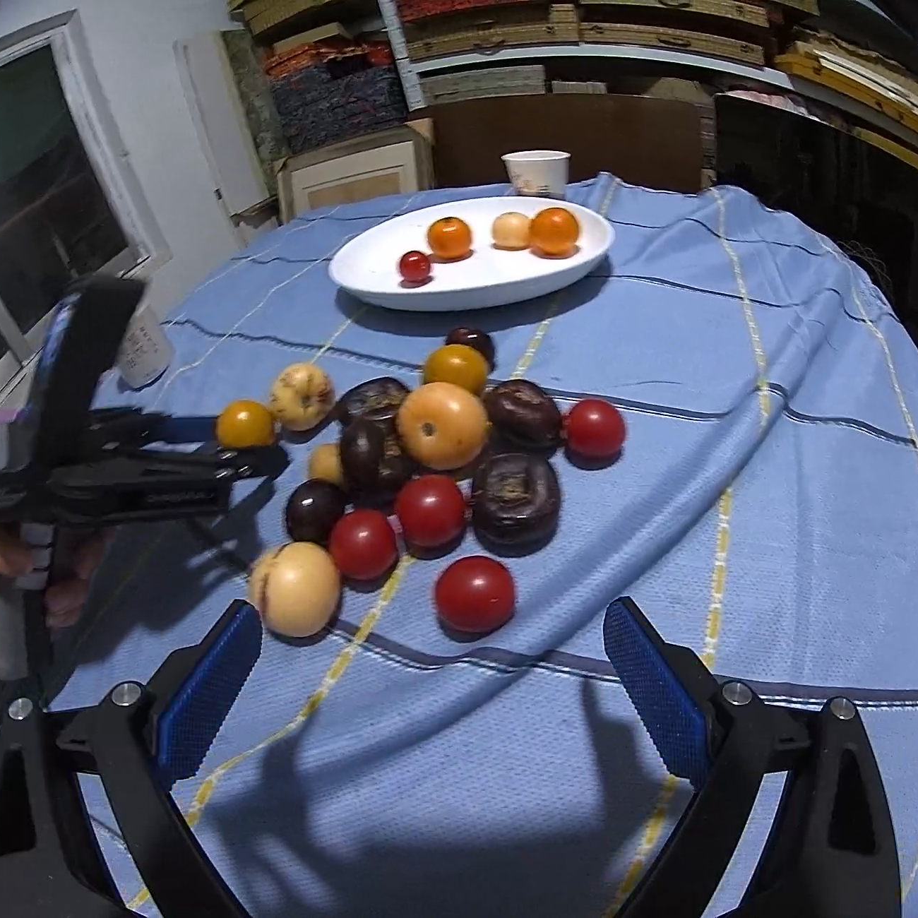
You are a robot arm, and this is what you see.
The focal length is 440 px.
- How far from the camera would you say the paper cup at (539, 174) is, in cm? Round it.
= 38
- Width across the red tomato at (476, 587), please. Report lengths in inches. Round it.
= 1
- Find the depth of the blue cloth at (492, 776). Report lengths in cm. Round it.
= 13
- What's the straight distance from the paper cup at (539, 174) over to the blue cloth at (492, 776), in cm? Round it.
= 52
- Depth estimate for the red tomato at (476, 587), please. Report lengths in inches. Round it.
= 6
